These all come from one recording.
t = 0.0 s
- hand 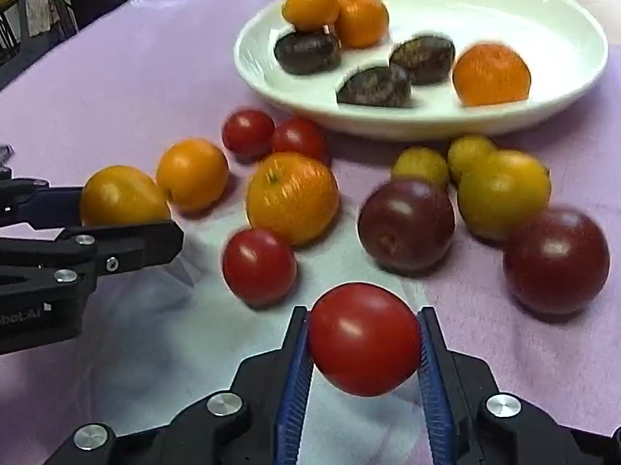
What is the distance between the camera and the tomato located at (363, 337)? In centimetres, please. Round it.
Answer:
10
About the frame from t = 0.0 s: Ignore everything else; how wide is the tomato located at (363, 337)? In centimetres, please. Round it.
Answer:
3
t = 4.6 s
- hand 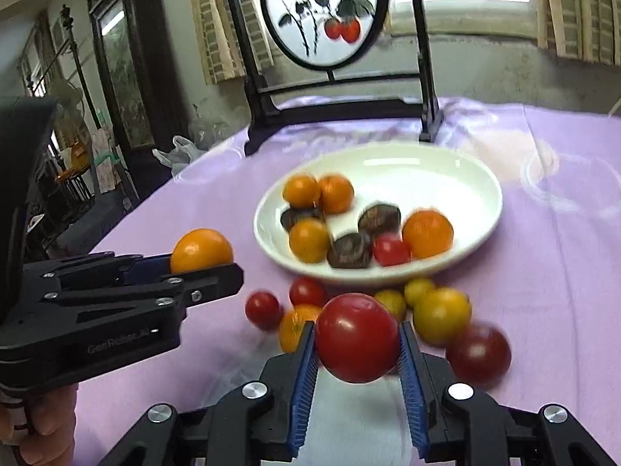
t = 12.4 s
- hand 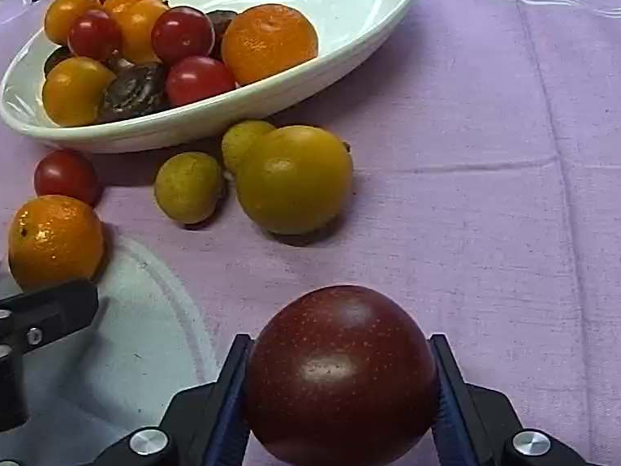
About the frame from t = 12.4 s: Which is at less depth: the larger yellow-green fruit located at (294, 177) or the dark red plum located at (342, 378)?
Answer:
dark red plum
